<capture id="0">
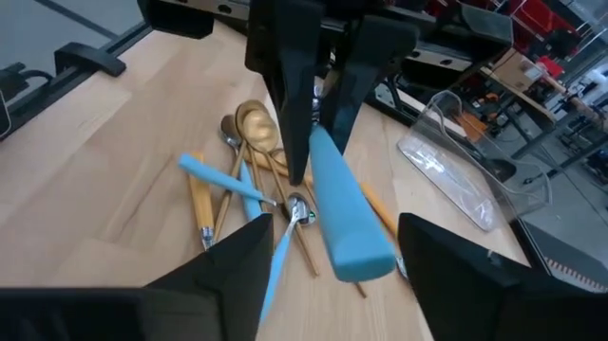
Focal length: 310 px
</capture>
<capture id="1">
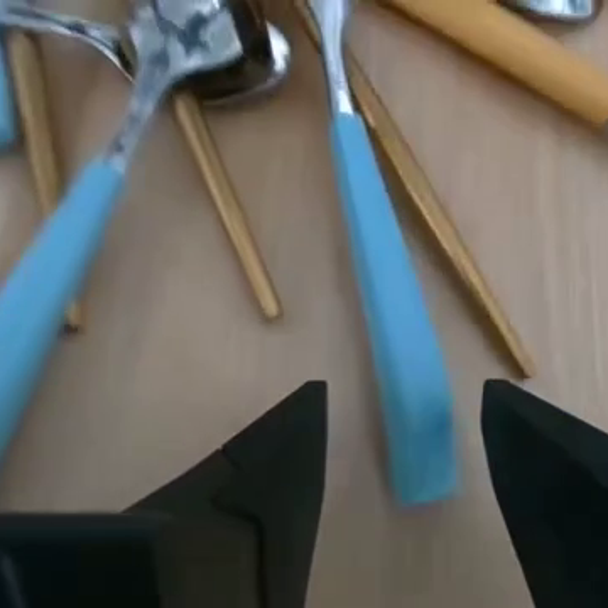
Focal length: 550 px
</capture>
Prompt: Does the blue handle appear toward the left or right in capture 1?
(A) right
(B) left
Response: (A)

